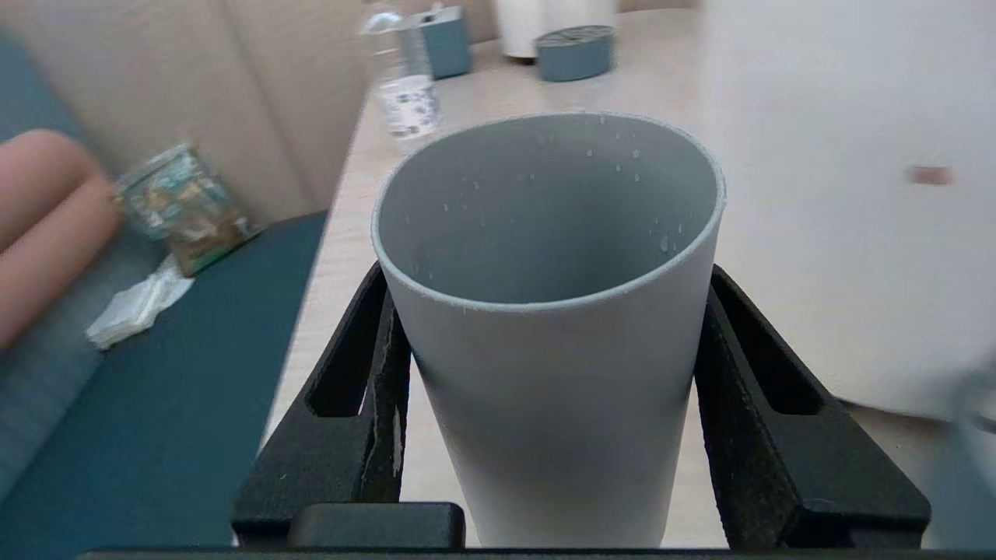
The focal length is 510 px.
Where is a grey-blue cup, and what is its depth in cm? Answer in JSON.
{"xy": [548, 215], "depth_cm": 13.4}
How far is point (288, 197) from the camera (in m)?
1.239
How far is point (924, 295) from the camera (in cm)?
20.2
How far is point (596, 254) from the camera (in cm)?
13.6
